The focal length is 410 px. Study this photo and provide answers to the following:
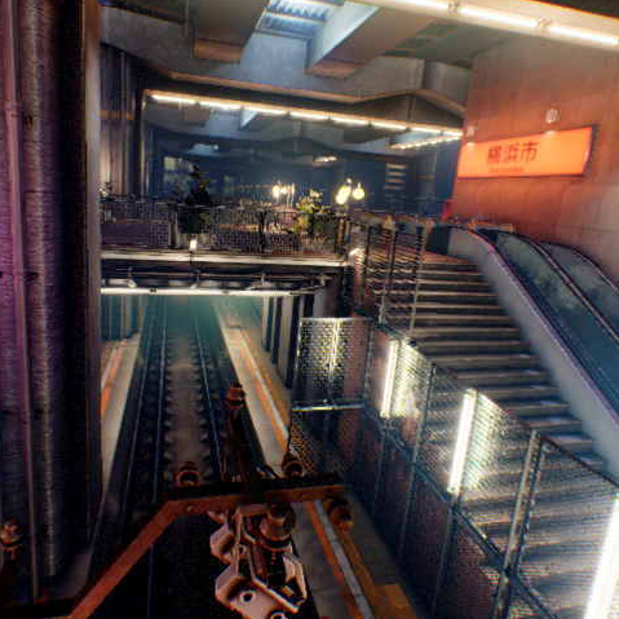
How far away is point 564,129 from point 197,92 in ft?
52.2

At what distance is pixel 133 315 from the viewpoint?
850 inches

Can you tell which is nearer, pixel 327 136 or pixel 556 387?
pixel 556 387

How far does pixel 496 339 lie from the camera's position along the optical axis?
464 inches

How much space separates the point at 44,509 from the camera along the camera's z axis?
25.9ft

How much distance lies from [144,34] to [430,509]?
20494 mm

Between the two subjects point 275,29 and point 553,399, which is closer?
point 553,399

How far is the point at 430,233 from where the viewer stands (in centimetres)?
1575

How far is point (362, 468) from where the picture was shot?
38.4 ft

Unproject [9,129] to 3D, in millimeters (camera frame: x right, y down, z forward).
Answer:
(-4555, -2730, 5663)

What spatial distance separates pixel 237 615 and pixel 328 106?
21599mm

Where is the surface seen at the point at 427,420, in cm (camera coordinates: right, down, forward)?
(252, 238, 961)

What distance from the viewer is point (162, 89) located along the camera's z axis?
1888cm

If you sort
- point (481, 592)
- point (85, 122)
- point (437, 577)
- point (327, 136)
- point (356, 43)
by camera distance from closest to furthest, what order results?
point (85, 122) → point (481, 592) → point (437, 577) → point (356, 43) → point (327, 136)

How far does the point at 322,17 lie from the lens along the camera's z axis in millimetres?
16661

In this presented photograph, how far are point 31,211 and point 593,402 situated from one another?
12.2 meters

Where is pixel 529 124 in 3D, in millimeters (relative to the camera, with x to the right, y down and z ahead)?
(8723, -7490, 16908)

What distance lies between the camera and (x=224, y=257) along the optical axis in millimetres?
11511

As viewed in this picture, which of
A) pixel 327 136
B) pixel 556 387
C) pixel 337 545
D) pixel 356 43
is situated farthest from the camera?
pixel 327 136

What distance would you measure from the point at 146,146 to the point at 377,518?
125ft

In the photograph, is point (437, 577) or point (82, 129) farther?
point (437, 577)

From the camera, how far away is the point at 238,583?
238cm

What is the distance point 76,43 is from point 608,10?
37.5 ft
